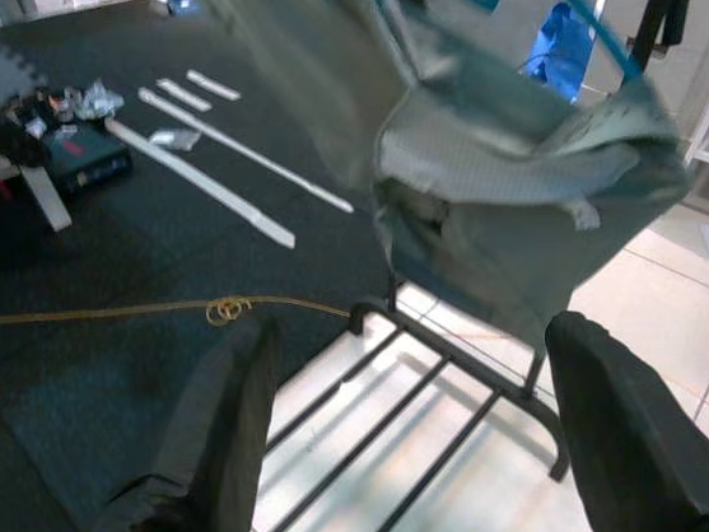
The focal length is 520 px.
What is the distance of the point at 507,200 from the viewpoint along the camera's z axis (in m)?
0.336

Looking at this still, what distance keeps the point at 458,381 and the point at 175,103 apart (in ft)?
4.663

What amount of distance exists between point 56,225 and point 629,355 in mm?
1473

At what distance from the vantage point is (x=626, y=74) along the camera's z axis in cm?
30.6

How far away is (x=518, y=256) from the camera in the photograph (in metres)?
0.404

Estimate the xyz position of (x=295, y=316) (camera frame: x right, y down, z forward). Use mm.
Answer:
(-125, 107, 1104)

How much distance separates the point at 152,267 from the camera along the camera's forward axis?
47.88 inches

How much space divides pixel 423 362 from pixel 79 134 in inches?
47.42

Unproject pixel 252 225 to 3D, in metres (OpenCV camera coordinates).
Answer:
(-0.260, -0.102, 1.322)

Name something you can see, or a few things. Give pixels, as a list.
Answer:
- garment (509, 178)

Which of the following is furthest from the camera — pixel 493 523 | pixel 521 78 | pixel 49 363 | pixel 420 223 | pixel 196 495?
pixel 49 363

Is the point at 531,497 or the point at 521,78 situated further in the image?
the point at 531,497

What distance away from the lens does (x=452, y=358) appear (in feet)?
3.011

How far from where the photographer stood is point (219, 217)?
1.353 m

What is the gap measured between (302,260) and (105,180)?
0.669 meters

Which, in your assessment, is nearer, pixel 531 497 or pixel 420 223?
pixel 420 223

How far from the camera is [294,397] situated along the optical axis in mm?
980

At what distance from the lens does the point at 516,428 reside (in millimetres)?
934
